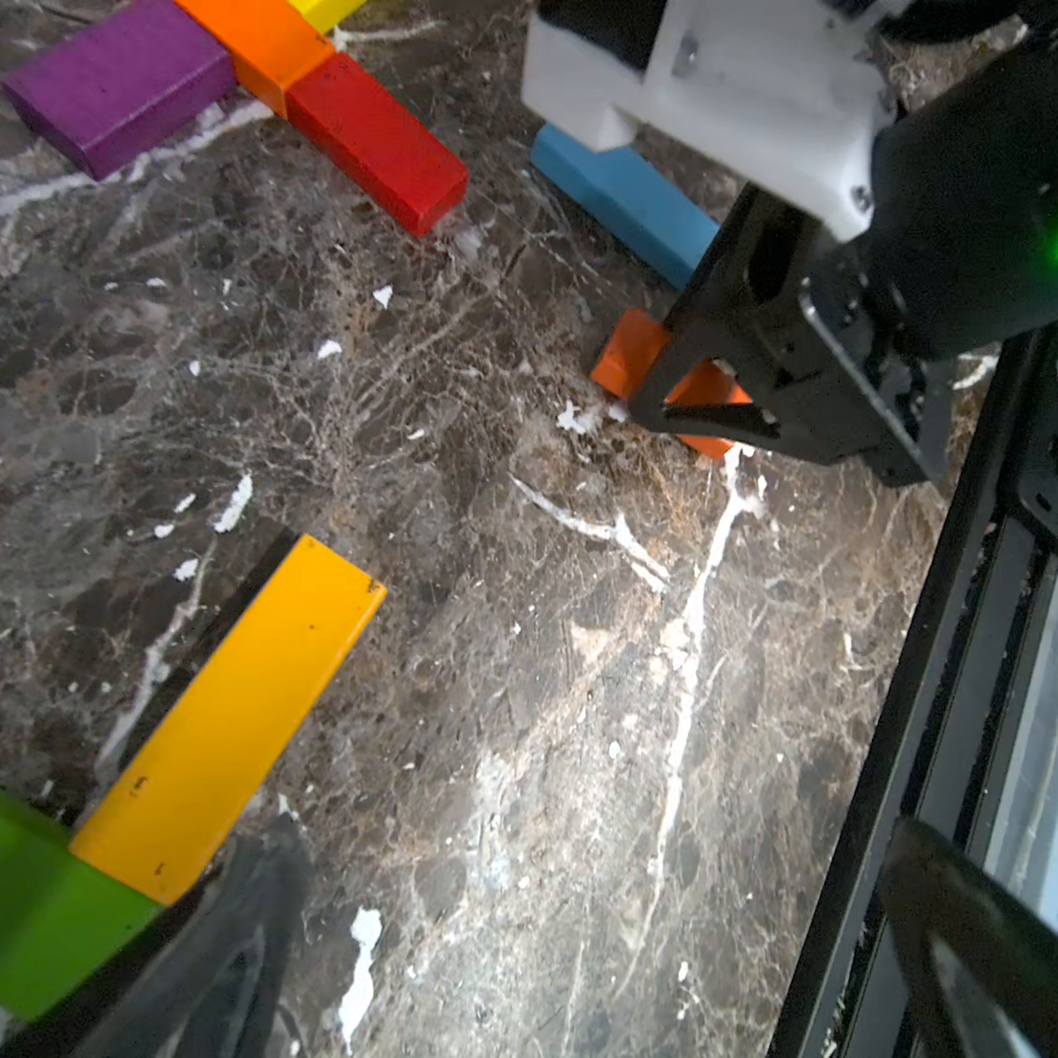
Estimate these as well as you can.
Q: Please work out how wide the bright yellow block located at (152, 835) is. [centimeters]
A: Approximately 3.0 centimetres.
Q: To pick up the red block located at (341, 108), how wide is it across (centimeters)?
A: Approximately 3.2 centimetres.
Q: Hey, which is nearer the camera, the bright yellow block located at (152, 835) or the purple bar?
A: The bright yellow block.
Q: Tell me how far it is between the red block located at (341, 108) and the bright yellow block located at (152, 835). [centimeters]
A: Approximately 22.1 centimetres.
